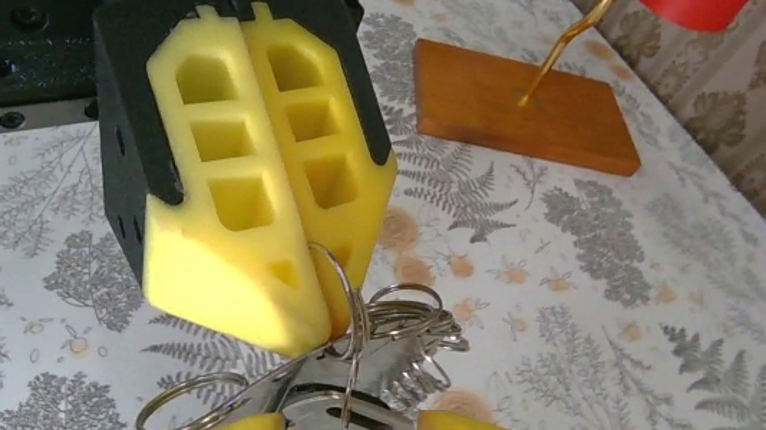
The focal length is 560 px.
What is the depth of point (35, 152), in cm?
38.6
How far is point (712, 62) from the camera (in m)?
0.581
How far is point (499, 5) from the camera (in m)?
0.668
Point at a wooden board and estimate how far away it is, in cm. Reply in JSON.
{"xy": [466, 89], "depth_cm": 51.8}
